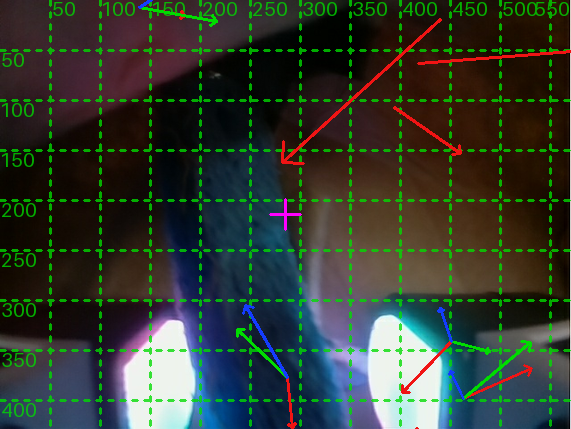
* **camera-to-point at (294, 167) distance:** 0.079 meters.
